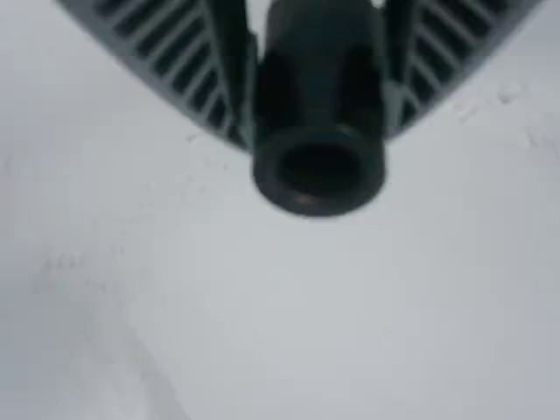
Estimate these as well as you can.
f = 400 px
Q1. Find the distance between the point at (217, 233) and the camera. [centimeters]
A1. 24.8 cm

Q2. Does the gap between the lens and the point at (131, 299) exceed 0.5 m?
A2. nope

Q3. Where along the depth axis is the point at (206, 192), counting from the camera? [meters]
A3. 0.237 m

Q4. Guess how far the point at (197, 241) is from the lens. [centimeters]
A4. 25.0 cm

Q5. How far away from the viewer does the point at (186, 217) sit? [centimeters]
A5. 24.3 cm

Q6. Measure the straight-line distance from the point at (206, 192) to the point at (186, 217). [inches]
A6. 0.8 in

